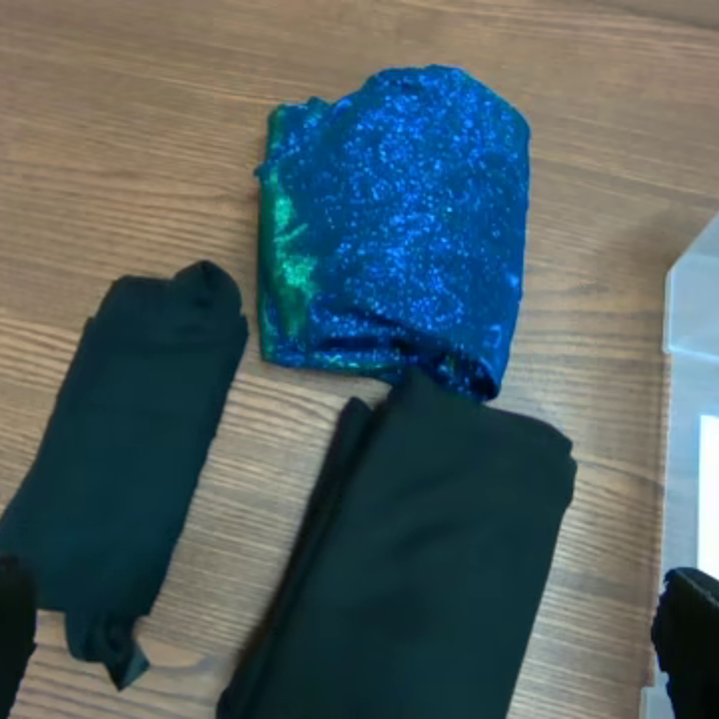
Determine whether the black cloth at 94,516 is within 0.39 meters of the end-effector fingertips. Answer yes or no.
yes
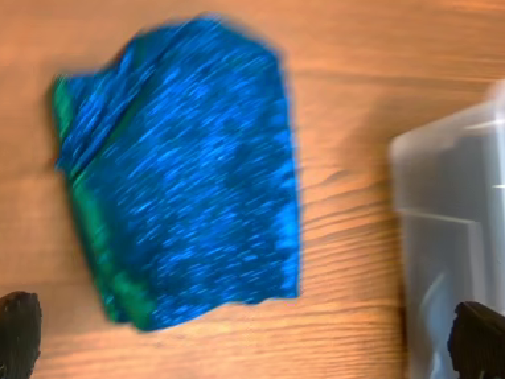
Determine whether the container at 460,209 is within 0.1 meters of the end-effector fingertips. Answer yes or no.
no
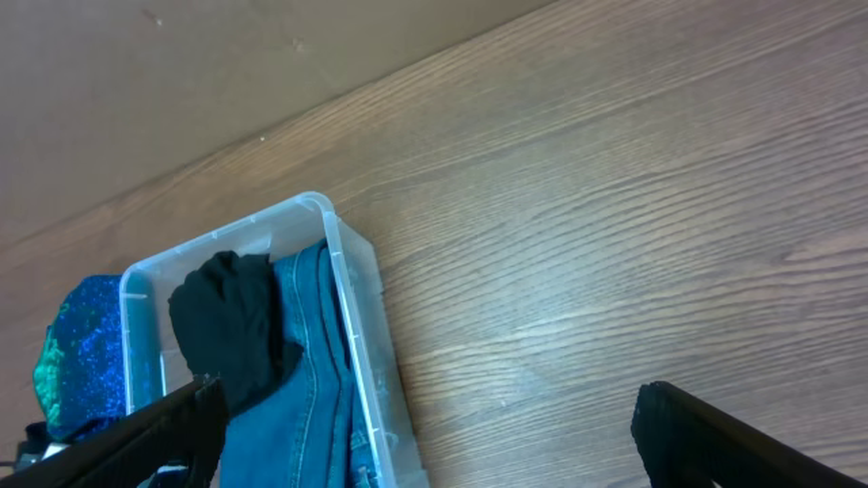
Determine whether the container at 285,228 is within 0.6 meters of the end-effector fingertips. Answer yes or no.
yes
